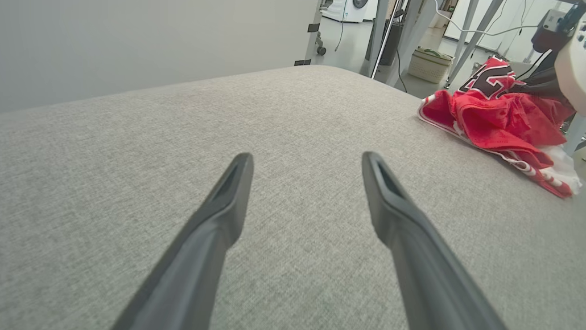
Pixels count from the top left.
Tell me how much more distant pixel (373, 242) is than pixel (203, 228). Measure in cm. Tell me briefly.
About 9.4cm.

Please determine how far apart pixel (203, 228) and pixel (373, 242) are. Measure in cm. Tell me briefly.
Estimated: 12.1cm.

How far away does pixel (355, 304) sit from the point where this was shot (cm)? Answer in a sentence.
Pixel (355, 304) sits about 13.3cm away.

Tell me how far into the scene pixel (334, 153) sits, measured from the camera. Measure in cm. Tell me briefly.
Close to 24.1cm.

